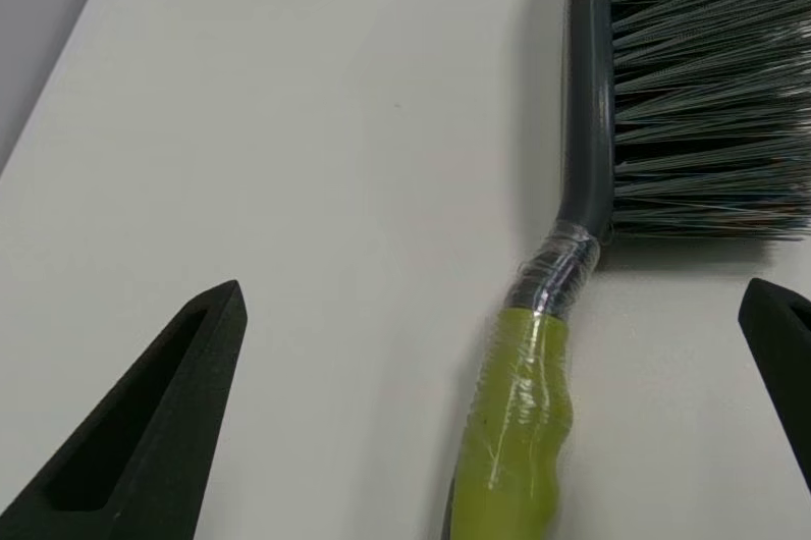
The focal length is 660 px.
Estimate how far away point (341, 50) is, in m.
0.276
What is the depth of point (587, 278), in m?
0.204
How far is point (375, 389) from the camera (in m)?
0.225
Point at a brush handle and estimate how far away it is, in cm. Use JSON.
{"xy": [521, 412], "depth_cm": 17.9}
